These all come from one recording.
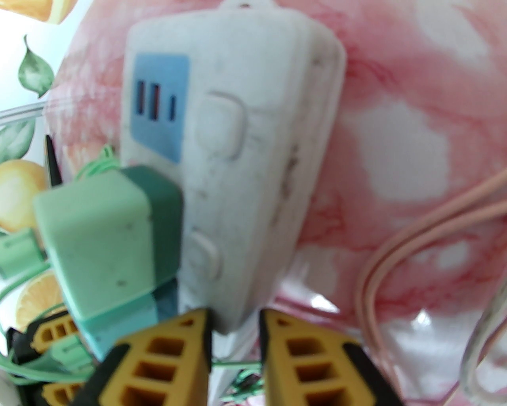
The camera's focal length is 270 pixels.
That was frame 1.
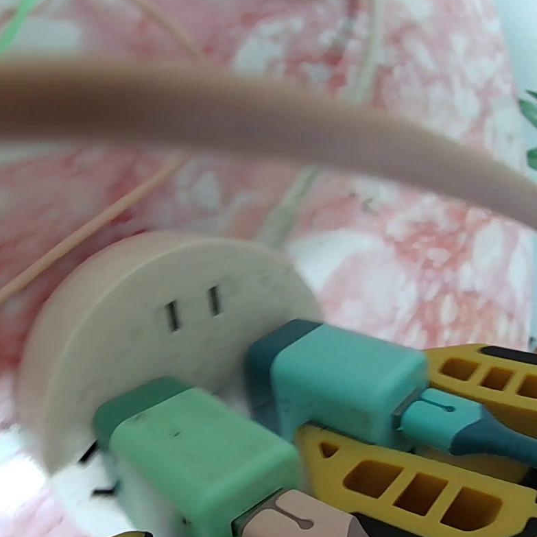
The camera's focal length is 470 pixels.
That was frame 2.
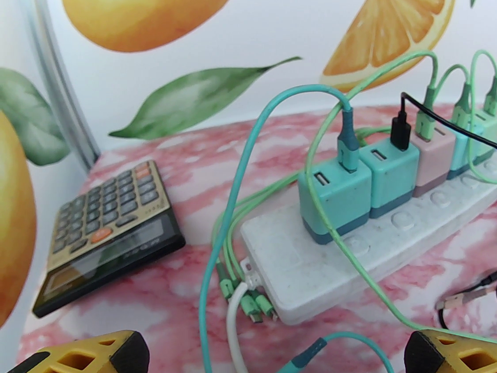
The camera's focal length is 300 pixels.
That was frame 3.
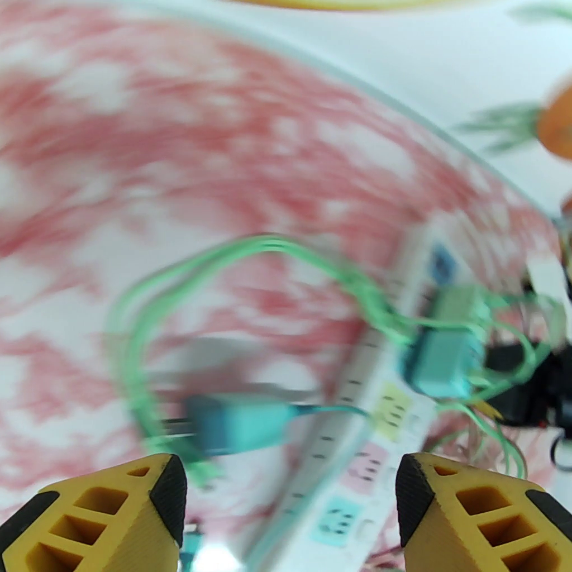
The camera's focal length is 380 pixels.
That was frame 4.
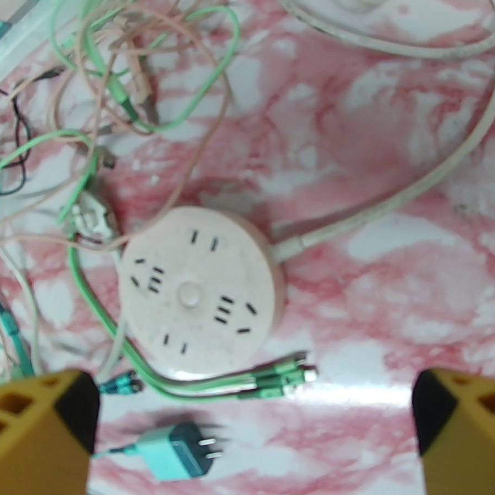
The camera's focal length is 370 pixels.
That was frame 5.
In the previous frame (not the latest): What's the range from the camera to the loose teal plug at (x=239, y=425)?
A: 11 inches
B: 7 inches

B

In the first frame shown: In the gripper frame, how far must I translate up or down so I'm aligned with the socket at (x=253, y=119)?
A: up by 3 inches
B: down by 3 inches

A

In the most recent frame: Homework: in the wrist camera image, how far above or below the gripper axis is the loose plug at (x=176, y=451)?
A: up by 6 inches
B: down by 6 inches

B

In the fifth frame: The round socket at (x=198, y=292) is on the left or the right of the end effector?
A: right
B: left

B

